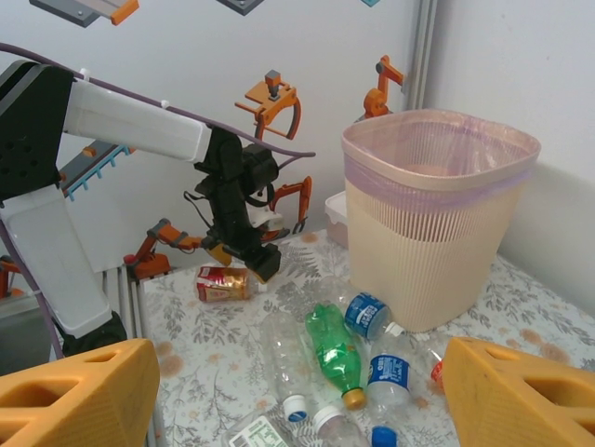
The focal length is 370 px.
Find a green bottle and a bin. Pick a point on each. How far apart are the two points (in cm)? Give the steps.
Green bottle: pixel (339, 360), depth ~ 52.1 cm
Bin: pixel (439, 256), depth ~ 50.6 cm
Offset across the image ~ 20.2 cm
Depth offset = 52.1 - 50.6 = 1.5 cm
Distance = sqrt(offset across the image**2 + depth offset**2) = sqrt(20.2**2 + 1.5**2) = 20.3 cm
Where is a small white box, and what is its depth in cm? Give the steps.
Location: (336, 205)
Opposite edges: (335, 195), (338, 242)
Size in the image = sqrt((338 - 335)**2 + (242 - 195)**2) = 47 px
True size ~ 10.8 cm
Distance = focal length * true size / size in the image = 370 * 10.8 / 47 = 85.0 cm
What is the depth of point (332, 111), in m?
0.837
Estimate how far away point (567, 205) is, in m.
0.673
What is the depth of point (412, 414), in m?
0.498
